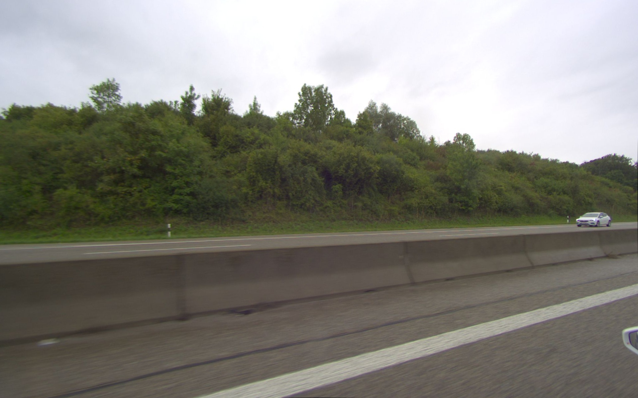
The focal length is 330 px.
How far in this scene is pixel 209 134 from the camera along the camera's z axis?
38986 millimetres

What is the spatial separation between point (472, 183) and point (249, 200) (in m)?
27.5

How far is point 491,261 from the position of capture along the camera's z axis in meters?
7.49

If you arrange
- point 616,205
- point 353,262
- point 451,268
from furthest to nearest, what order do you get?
point 616,205, point 451,268, point 353,262

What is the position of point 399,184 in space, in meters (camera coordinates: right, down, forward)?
(9.68, -2.06, 40.79)

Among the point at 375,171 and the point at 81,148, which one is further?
the point at 375,171

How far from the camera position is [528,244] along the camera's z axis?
832 centimetres

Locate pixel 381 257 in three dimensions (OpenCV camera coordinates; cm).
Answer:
(109, 98, 599)

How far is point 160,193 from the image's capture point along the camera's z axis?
26.2 meters

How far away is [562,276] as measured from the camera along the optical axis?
22.6ft

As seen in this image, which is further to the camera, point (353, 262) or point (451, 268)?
point (451, 268)

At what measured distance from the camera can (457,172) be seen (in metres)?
45.4

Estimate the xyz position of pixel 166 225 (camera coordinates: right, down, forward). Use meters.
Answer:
(-11.71, 1.72, 24.73)

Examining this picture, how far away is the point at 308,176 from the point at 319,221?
4.26 metres

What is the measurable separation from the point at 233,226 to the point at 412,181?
916 inches

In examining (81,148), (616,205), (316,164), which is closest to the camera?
(81,148)

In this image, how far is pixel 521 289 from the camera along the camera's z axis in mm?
5901

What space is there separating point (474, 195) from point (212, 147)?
32.7 m

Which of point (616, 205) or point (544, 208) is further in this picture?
point (616, 205)

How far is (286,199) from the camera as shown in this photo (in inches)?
1249

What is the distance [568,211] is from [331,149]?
1652 inches

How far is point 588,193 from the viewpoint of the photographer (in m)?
58.5

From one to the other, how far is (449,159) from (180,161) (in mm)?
38956
